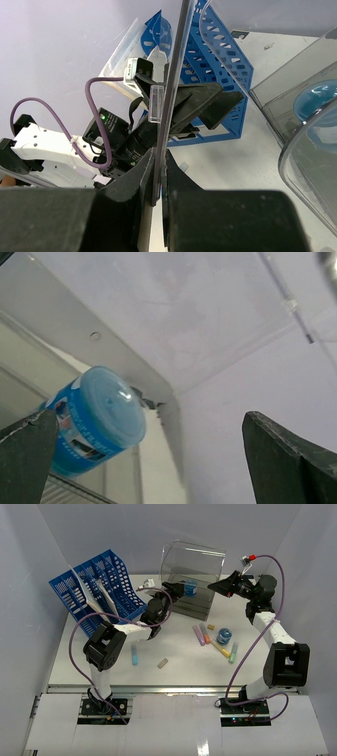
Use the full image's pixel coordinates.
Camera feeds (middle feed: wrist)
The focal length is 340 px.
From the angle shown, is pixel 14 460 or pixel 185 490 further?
pixel 185 490

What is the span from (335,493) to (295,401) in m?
0.636

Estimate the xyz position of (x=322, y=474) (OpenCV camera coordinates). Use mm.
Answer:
(35, 22, 79)

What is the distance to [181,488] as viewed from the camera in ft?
2.189

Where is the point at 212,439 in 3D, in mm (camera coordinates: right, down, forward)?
(93, 133, 732)

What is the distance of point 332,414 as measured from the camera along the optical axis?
24.82 inches

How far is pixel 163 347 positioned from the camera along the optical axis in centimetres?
64.8

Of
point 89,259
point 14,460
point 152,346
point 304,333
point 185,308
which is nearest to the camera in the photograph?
point 14,460

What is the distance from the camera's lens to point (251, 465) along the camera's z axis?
13.7 centimetres

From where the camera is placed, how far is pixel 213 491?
2.276 ft

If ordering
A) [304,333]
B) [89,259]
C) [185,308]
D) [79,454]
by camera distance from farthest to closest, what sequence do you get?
[304,333] > [185,308] > [89,259] > [79,454]

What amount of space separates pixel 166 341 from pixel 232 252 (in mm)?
200

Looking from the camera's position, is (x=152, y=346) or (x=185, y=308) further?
(x=152, y=346)

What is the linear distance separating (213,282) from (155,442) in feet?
1.047

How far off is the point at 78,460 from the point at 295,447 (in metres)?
0.169

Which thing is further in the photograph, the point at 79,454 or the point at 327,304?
the point at 327,304

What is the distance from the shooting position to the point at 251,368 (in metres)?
0.738

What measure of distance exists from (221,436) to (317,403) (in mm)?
199

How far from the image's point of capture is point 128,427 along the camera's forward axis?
24.1cm

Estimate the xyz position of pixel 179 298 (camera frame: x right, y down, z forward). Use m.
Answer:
(0.017, -0.128, 0.554)

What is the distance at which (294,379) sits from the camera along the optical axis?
0.684 m

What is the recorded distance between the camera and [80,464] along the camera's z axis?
23.4cm

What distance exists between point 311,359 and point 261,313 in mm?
137
